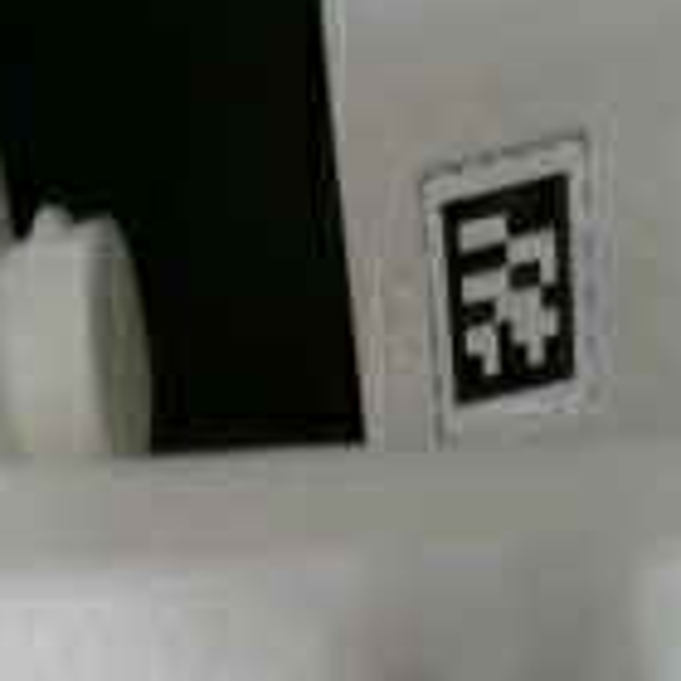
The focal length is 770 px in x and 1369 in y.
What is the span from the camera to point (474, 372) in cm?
12.3

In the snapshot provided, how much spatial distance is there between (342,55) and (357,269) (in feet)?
0.060

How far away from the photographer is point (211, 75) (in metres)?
0.128

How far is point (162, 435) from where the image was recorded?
0.463ft

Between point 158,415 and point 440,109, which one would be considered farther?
point 158,415

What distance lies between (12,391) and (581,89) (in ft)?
0.265

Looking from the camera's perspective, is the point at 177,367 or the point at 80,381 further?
the point at 177,367

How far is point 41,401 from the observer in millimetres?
97

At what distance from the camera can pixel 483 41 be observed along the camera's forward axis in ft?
0.371

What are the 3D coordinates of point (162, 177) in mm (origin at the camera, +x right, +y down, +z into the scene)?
(-29, -15, 132)

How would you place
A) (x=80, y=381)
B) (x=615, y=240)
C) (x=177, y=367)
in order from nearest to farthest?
(x=80, y=381) < (x=615, y=240) < (x=177, y=367)

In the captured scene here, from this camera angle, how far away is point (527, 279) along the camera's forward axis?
119 mm

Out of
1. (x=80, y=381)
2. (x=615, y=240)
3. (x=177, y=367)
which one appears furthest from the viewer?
(x=177, y=367)

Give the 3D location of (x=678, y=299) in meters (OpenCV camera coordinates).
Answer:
(0.054, -0.004, 0.118)

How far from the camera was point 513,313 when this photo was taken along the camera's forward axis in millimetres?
120

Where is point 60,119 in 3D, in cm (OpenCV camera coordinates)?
(-4.4, -2.0, 13.1)

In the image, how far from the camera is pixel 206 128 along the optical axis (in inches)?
5.11

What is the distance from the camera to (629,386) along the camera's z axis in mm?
121

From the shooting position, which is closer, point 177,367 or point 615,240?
point 615,240

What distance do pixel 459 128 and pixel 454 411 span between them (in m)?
0.026

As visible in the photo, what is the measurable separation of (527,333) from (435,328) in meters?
0.015

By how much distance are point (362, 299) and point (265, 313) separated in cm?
2.2
